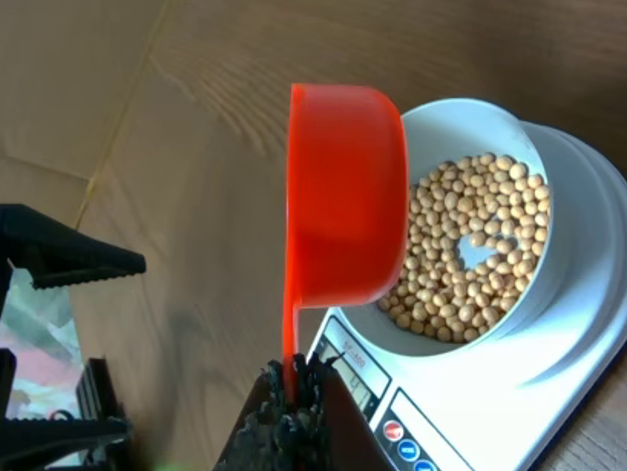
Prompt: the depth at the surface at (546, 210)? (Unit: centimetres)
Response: I'd estimate 22.7 centimetres.

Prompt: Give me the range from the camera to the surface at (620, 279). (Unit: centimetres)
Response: 21.2 centimetres, roughly.

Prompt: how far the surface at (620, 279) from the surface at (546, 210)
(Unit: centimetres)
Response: roughly 4.0 centimetres

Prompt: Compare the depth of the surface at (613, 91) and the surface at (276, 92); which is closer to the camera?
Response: The surface at (613, 91) sits closer.

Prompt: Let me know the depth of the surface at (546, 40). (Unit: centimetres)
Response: It's 29.5 centimetres away.

